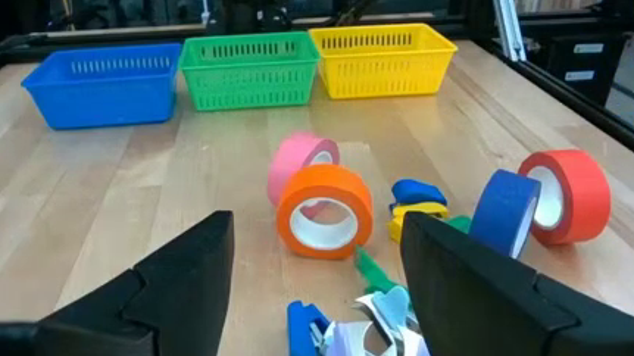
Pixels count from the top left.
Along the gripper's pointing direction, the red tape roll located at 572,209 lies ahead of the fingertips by 6.5 inches.
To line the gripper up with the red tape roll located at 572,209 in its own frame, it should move 6.9 inches right and 3.1 inches down.
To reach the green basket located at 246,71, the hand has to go left.
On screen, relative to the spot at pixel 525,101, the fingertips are lower.
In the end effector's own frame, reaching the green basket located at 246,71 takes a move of 1.5 inches left, 1.5 inches down and 15.7 inches forward.
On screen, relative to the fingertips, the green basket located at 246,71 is higher.
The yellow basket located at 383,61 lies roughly 17.2 inches from the fingertips.
